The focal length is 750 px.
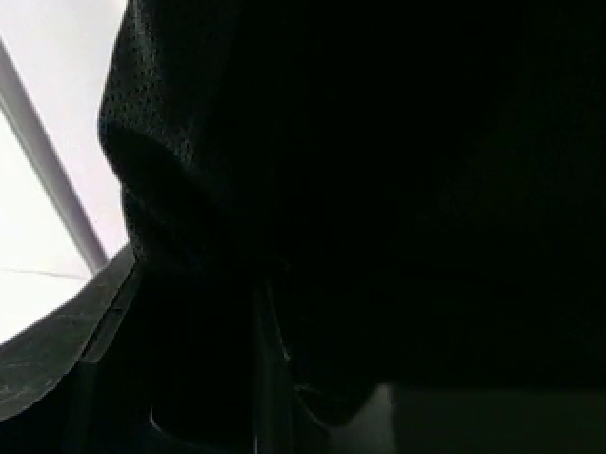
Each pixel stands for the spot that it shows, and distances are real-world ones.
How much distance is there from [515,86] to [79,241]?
0.478m

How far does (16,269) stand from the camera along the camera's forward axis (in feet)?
3.579

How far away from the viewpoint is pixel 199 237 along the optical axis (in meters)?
0.112

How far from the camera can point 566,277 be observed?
159mm

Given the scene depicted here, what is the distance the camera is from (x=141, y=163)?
106 mm

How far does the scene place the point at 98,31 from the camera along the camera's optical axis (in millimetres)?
763

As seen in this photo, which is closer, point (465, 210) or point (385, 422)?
point (385, 422)

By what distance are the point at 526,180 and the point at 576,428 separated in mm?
125

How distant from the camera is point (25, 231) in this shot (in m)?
1.013

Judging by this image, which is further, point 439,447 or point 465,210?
point 465,210

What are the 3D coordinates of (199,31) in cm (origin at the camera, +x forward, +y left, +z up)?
(9.4, 1.4, 2.5)

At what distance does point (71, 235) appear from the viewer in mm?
559

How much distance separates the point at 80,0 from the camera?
734 millimetres

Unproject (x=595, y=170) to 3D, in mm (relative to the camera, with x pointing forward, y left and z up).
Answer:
(154, -58, 12)

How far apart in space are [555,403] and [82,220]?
1.802ft

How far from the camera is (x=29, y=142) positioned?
0.444 metres

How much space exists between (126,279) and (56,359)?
3.0 centimetres

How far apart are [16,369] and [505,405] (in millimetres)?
61

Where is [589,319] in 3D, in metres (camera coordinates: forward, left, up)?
(0.159, -0.057, -0.018)

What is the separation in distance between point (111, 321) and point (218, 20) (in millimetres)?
42
